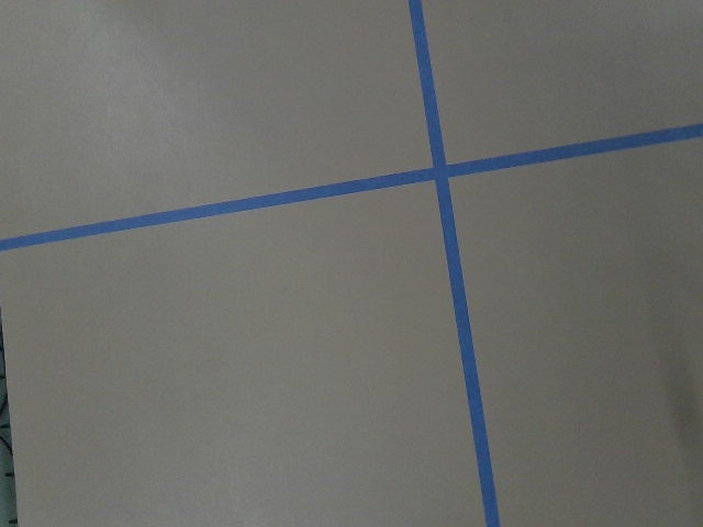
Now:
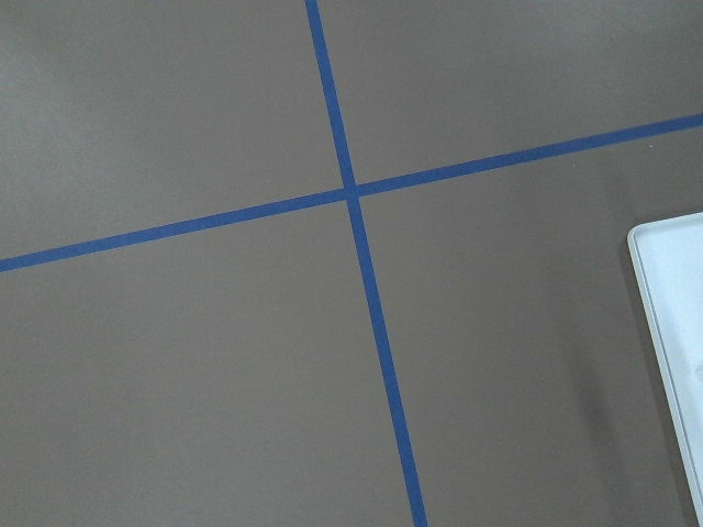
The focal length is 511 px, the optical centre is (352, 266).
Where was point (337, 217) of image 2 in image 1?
[425, 197]
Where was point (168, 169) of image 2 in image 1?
[258, 142]
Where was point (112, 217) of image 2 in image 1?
[203, 187]
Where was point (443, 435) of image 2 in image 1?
[521, 428]
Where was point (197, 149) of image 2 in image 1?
[287, 122]
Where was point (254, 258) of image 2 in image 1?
[338, 235]
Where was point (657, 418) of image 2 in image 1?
out of view
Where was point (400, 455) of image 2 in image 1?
[474, 443]
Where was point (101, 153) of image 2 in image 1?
[195, 123]
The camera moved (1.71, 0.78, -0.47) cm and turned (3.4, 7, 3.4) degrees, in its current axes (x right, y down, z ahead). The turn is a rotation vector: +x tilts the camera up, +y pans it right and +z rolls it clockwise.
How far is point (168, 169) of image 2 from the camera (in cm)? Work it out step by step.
Same point in image 1: (258, 142)
Lens distortion: small
Corrected for the turn = (258, 142) rotated by (-3.4, -7, -3.4) degrees = (187, 178)
Disparity in x = 187 - 168 = 19 px
Pixels from centre = 187 - 352 = -165 px
Depth = (focal length * move right - pixels from centre * move ahead) / disparity = (511 * 1.71 - (-165) * (-0.47)) / 19 = (873.81 - 77.55) / 19 = 796.26 / 19 = 41.9 cm
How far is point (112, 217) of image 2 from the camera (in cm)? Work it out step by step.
Same point in image 1: (203, 187)
Lens distortion: small
Corrected for the turn = (203, 187) rotated by (-3.4, -7, -3.4) degrees = (130, 226)
Disparity in x = 130 - 112 = 18 px
Pixels from centre = 130 - 352 = -222 px
Depth = (focal length * move right - pixels from centre * move ahead) / disparity = (511 * 1.71 - (-222) * (-0.47)) / 18 = (873.81 - 104.34) / 18 = 769.47 / 18 = 42.7 cm
